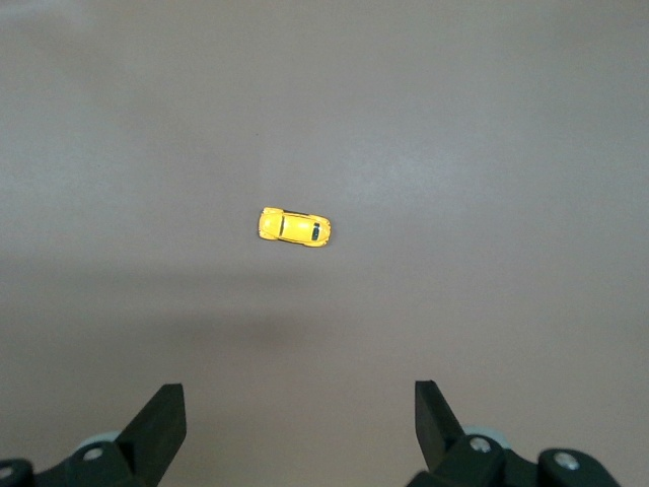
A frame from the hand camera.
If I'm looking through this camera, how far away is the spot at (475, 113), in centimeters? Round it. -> about 58 cm
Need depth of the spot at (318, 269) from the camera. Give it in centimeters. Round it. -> about 60 cm
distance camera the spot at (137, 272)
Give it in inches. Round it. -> about 24 in
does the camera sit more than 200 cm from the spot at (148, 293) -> nope
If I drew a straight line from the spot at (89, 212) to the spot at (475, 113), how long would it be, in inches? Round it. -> about 24 in
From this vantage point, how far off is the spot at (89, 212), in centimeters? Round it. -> about 60 cm
